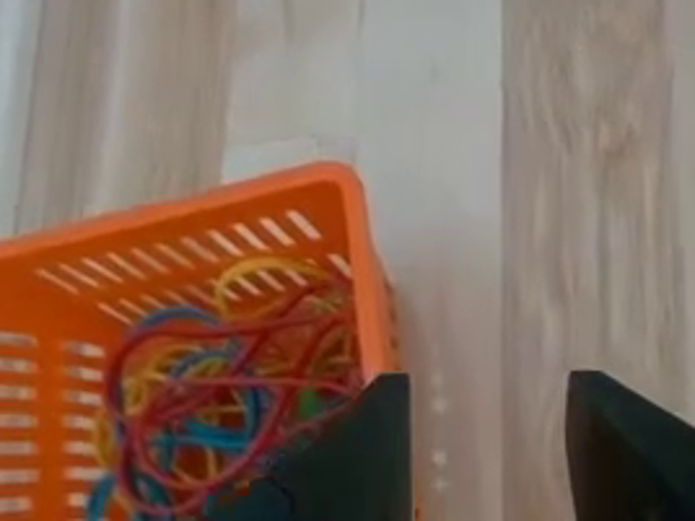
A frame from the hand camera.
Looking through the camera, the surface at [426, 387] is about 22.4 centimetres away.
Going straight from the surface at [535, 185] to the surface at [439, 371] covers 5.7 centimetres.
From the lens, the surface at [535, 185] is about 22.6 centimetres away.
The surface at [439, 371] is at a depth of 22.4 centimetres.
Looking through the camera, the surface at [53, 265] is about 21.7 centimetres away.
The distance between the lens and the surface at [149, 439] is 22.9 centimetres.
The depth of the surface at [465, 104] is 23.9 centimetres.
